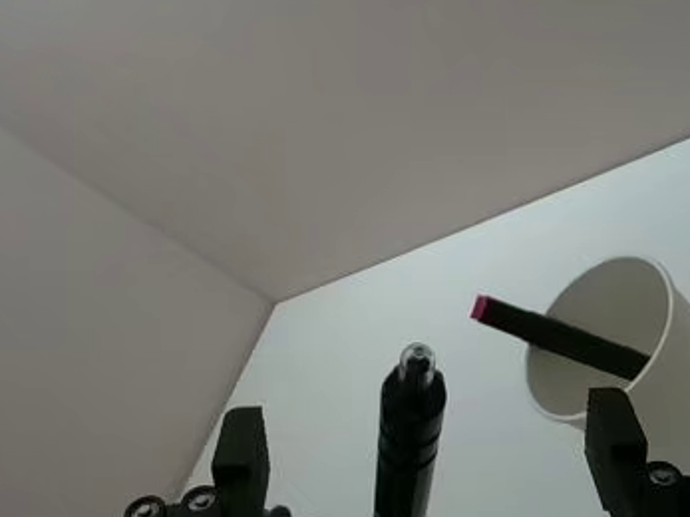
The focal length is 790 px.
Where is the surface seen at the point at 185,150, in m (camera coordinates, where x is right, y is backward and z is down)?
(-0.169, -0.848, -0.117)

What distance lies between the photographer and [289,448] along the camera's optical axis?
82.9cm

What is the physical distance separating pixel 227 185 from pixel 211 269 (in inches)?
8.15

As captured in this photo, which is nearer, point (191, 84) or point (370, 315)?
point (191, 84)

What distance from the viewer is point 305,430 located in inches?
32.37

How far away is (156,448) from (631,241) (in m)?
0.647

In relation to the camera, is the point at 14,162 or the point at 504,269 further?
the point at 14,162

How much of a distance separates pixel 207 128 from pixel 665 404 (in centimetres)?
57.4

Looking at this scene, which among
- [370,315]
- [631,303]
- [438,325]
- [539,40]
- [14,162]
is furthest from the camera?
[14,162]

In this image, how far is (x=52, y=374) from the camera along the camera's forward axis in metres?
0.935

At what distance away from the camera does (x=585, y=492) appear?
479mm

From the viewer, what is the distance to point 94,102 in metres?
0.835

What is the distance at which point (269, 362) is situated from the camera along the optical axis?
3.232ft

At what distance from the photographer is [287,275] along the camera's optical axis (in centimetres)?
102.0

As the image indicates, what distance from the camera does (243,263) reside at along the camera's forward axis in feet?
3.386

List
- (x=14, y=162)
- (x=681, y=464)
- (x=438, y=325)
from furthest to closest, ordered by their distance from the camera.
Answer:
(x=14, y=162)
(x=438, y=325)
(x=681, y=464)

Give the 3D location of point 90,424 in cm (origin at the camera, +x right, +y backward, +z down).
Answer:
(-29.2, -94.6, 19.0)

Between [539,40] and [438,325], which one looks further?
[438,325]

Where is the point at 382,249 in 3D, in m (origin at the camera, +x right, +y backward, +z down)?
(0.043, -0.871, -0.011)

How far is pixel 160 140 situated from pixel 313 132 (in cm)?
20.2

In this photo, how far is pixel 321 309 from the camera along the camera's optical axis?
3.103 ft

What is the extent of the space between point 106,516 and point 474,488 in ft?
1.742

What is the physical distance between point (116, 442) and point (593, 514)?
64.4cm
